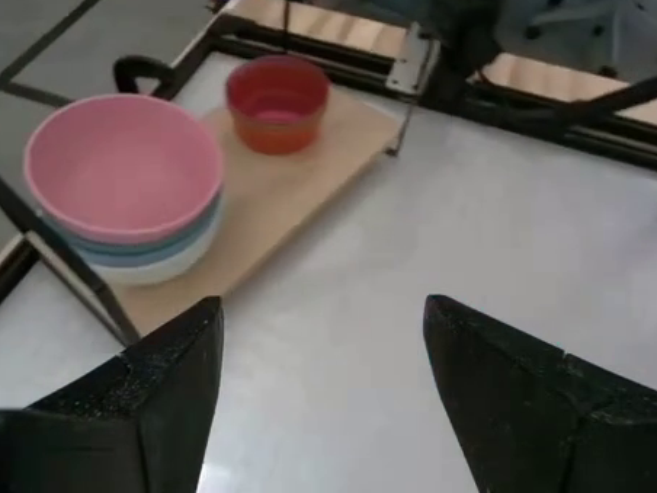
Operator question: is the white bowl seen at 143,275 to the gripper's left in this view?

Yes

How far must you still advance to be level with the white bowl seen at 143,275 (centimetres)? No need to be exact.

Close to 26 centimetres.

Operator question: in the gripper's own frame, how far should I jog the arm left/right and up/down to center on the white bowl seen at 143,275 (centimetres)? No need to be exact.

The gripper should go 13 centimetres to the left and 11 centimetres down.

